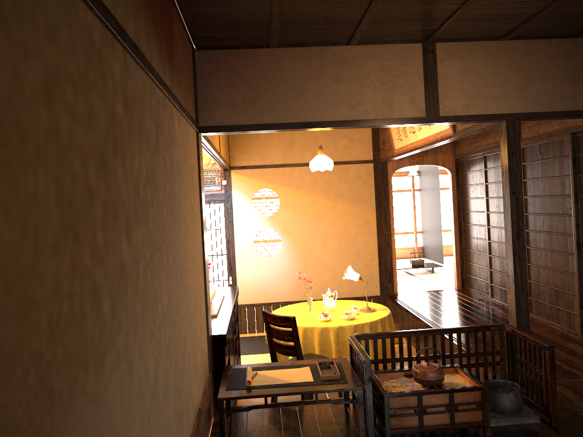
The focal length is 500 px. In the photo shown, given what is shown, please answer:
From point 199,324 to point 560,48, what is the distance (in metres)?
3.27

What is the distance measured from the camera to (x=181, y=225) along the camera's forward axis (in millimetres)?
2631

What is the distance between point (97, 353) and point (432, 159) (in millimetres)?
7040

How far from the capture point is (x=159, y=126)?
7.11ft

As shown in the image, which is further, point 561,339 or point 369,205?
point 369,205

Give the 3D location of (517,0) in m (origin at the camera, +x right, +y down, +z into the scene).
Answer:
(1.35, -1.21, 3.01)

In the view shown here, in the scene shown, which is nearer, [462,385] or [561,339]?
[462,385]

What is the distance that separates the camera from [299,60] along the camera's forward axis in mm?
3647

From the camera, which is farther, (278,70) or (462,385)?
(278,70)

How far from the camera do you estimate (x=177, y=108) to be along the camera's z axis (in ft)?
8.71

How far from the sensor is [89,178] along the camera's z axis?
4.05ft

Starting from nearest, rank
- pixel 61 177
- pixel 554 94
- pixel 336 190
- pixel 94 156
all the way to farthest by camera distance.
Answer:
pixel 61 177, pixel 94 156, pixel 554 94, pixel 336 190

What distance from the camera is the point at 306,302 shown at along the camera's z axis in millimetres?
6080

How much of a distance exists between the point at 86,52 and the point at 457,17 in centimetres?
262

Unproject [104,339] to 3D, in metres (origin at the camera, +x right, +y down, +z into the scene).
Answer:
(-0.48, 0.35, 1.28)

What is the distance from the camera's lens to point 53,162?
1.02 metres

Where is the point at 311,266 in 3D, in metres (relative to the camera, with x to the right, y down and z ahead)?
(0.30, 0.93, 7.56)

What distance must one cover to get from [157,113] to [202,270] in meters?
1.54

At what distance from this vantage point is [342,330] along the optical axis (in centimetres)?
489

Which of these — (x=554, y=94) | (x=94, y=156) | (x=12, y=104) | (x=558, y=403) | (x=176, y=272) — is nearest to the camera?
(x=12, y=104)

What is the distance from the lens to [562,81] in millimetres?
3776

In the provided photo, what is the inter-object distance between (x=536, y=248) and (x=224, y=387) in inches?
157

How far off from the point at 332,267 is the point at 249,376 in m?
4.45
